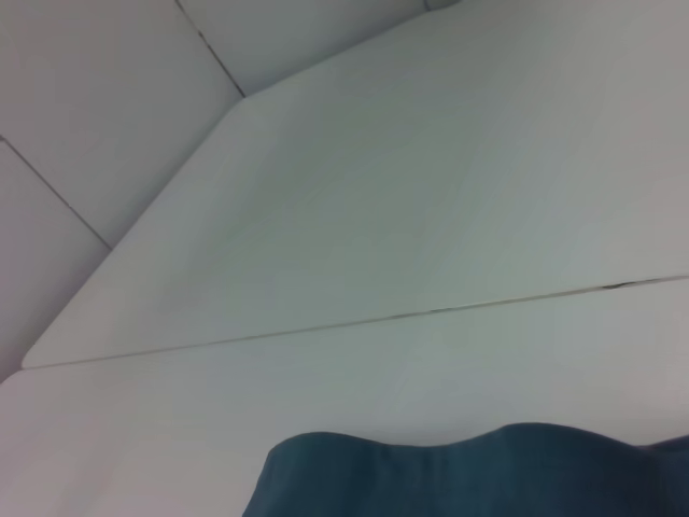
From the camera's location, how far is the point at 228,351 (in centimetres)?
52.3

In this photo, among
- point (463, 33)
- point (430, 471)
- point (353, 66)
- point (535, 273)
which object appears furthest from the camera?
point (353, 66)

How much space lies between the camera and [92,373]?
63.9 cm

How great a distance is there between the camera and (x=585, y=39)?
58.8cm

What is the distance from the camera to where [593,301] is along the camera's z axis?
1.153 feet

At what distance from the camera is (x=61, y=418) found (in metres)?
0.600

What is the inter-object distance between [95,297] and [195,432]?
39.4 centimetres

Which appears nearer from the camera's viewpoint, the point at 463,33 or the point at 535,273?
the point at 535,273

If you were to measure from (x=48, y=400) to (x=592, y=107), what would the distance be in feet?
1.849

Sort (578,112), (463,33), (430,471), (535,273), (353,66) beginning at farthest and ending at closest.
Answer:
(353,66) > (463,33) > (578,112) > (535,273) > (430,471)

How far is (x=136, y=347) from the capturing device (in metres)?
0.627

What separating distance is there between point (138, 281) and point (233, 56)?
48.3 centimetres

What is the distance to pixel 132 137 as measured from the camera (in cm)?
97.4

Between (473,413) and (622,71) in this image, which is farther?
(622,71)

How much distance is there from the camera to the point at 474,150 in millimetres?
547

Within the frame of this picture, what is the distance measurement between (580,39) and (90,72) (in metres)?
0.666

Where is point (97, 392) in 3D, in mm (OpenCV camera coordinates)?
(-231, 120, 600)

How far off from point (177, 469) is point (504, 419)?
23.6 cm

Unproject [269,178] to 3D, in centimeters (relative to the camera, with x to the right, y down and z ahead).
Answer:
(-9.6, -9.9, 77.4)

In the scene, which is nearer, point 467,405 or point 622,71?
point 467,405

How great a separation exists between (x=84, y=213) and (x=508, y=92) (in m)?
0.607

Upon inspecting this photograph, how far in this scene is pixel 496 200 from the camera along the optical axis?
0.472 meters

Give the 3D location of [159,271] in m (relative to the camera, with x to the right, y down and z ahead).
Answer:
(-0.216, 0.012, 0.741)
